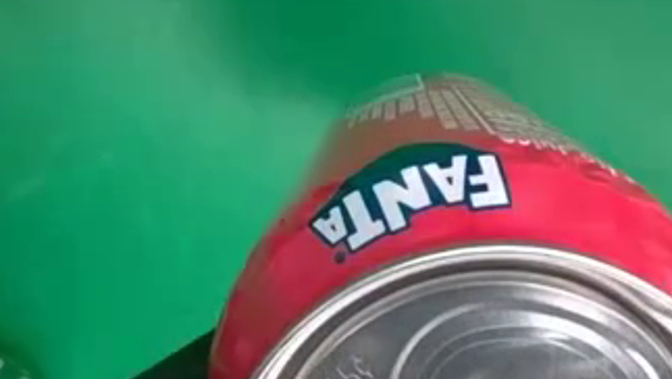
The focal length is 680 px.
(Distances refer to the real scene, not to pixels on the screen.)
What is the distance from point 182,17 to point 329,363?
0.707 feet

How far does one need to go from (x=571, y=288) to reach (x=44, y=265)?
0.27 metres

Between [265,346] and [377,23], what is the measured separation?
20.6cm

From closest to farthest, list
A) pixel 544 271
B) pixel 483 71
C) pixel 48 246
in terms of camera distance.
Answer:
1. pixel 544 271
2. pixel 483 71
3. pixel 48 246

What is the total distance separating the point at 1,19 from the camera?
26.1cm

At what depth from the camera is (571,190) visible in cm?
7.0

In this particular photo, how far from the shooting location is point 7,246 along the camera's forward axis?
0.947 feet

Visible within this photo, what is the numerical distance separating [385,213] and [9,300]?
0.27m

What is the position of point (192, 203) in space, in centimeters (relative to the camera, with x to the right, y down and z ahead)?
(-5.7, 0.6, 28.2)

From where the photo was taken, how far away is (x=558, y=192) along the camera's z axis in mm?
69

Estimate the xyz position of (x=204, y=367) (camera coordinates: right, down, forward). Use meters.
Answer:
(-0.016, 0.022, 0.085)

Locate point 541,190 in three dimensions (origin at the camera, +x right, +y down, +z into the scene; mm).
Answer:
(22, 0, 69)

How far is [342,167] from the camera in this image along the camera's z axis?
0.09 m

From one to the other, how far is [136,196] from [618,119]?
0.20 metres

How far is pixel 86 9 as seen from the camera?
0.26 metres

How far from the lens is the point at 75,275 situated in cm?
29.2

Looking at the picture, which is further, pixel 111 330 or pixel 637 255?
pixel 111 330

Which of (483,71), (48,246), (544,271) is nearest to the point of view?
(544,271)

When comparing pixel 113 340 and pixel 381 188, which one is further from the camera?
pixel 113 340

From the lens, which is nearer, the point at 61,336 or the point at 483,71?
the point at 483,71

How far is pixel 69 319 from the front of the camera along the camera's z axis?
29.9 cm

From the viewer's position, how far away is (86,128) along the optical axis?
0.27 meters
